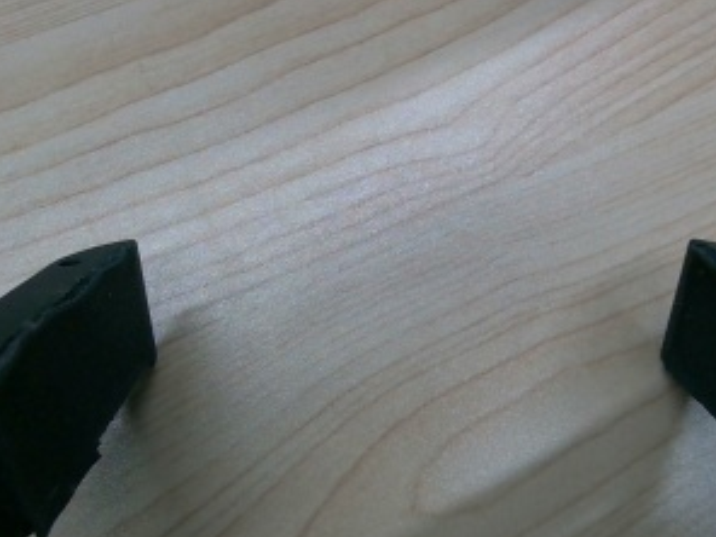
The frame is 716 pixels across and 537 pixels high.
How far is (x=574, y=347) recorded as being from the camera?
0.317 ft

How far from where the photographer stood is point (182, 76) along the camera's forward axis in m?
0.122

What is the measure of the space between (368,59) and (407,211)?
0.041 meters

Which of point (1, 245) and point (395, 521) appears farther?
point (1, 245)

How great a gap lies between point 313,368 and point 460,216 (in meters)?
0.043

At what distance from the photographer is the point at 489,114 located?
0.384 feet

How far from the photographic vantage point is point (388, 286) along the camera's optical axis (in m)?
0.102

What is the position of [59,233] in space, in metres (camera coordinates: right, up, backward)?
(-0.060, 0.007, -0.108)

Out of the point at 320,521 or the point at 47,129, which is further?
the point at 47,129

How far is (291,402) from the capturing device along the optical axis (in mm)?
94

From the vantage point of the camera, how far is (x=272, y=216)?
0.108 meters

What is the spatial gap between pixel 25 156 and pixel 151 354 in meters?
0.056

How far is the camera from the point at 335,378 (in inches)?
3.76

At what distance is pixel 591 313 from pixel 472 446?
34mm

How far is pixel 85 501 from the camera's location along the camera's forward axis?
0.088m

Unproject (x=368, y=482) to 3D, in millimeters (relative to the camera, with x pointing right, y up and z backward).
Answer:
(2, -36, -88)

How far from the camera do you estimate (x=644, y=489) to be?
87 millimetres

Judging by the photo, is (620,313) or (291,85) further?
(291,85)

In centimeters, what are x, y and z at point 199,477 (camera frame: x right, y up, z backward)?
(-2.7, -3.6, -8.9)

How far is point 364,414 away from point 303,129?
0.063 m
